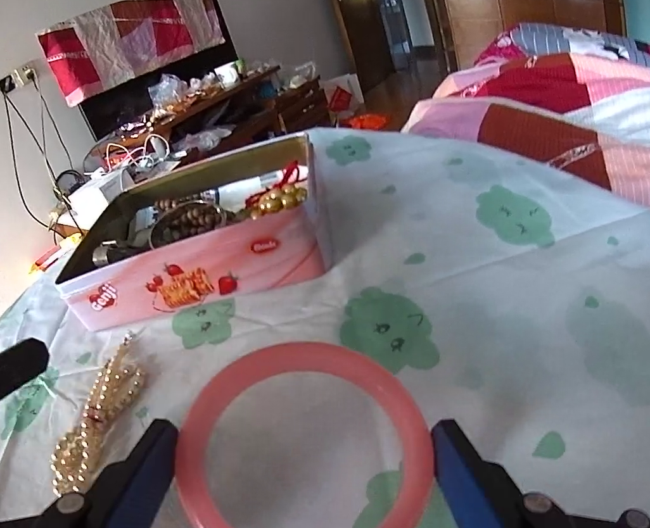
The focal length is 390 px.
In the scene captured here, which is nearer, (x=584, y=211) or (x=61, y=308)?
(x=584, y=211)

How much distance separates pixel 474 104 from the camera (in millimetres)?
505

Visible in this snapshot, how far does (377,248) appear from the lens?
0.791 feet

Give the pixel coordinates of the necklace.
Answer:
[103, 416]

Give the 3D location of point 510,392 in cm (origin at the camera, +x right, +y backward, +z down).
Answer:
(7.6, -13.8, 4.9)

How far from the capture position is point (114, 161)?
1.331 metres

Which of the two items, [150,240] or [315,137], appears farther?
[315,137]

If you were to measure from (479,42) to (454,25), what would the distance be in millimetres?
229

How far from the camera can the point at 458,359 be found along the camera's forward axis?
6.27 inches

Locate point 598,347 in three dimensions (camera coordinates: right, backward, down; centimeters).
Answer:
(12.2, -13.8, 3.1)

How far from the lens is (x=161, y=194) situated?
1.156ft

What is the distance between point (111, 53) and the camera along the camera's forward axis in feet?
3.915

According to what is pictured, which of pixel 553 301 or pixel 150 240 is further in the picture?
pixel 150 240

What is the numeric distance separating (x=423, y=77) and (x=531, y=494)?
3.806 metres

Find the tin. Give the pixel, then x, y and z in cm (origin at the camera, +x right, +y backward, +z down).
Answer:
(211,276), at (-6.9, -23.0, 0.7)

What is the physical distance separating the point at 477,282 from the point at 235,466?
0.485 ft

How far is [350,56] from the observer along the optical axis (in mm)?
2852

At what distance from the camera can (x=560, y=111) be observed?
21.63 inches

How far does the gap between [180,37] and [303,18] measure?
1259 millimetres
